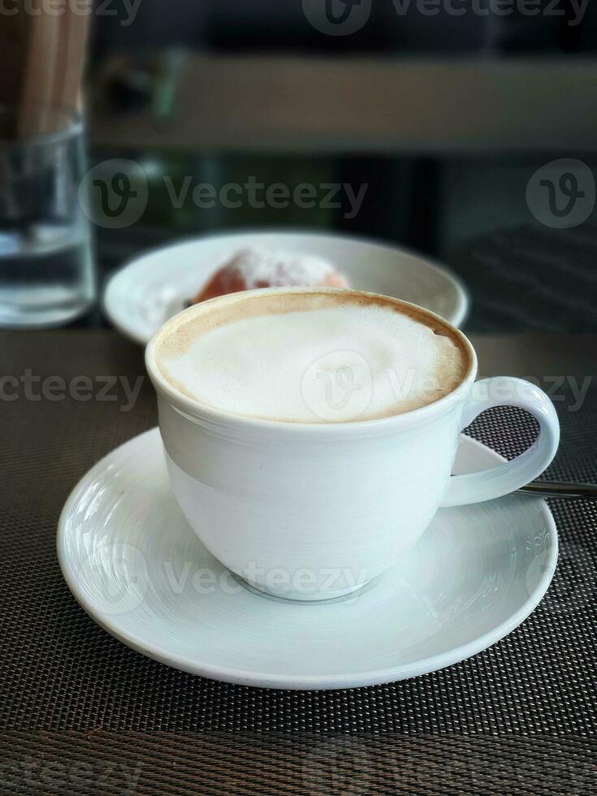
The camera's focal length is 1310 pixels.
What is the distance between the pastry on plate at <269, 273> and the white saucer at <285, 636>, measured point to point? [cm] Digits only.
28.3
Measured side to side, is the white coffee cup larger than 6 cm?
Yes.
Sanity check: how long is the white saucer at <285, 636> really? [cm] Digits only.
14.1
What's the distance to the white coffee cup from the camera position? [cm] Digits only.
36.6
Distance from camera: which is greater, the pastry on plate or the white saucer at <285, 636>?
pastry on plate
